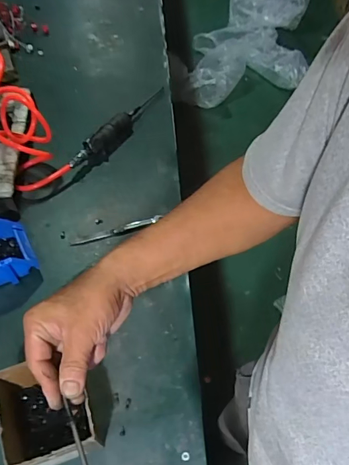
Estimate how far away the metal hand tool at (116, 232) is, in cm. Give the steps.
Edge pixels: (72, 246), (163, 216)
True span parallel to the image plane ~ 20.7 cm
Span in the image = sqrt((163 - 72)**2 + (246 - 216)**2) = 96 px
Focal length ~ 400 px
Depth = focal length * true span / span in the image = 400 * 20.7 / 96 = 86.2 cm
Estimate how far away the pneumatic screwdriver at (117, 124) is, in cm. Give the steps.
Edge pixels: (86, 162), (163, 86)
True span parallel to the image plane ~ 26.8 cm
Span in the image = sqrt((163 - 86)**2 + (162 - 86)**2) = 108 px
Depth = focal length * true span / span in the image = 400 * 26.8 / 108 = 99.3 cm
